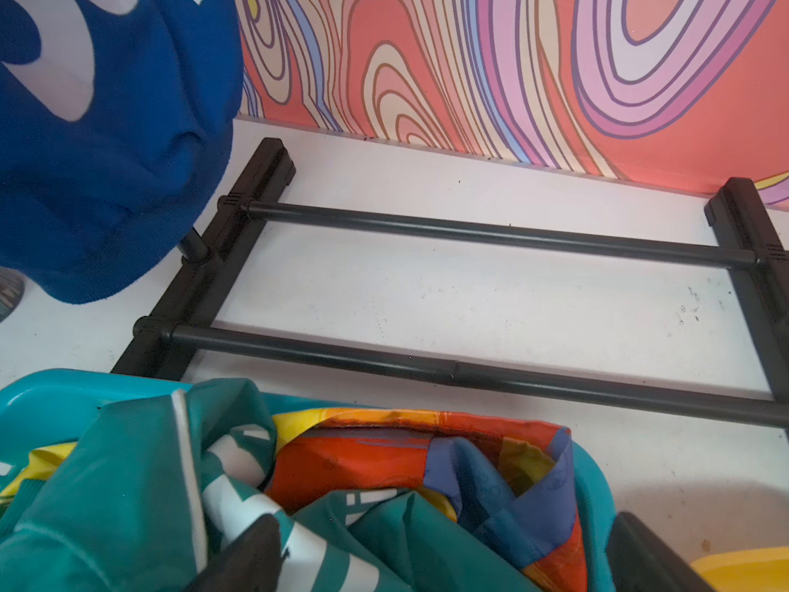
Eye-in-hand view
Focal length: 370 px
- offset from gripper axis to the blue jacket (millimeters): left 200 and up 105
- the blue jacket forward distance from tips along the gripper's axis (millimeters): 175
